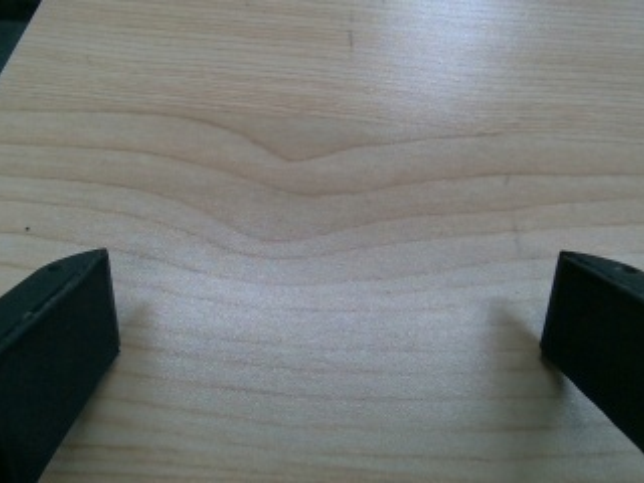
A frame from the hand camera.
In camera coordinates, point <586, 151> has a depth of 0.130 m.
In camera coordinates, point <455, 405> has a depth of 0.096 m.
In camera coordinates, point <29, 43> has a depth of 0.134 m.
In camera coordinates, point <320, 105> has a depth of 0.131 m.
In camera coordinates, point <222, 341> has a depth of 0.098 m.
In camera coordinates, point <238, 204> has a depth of 0.114 m.
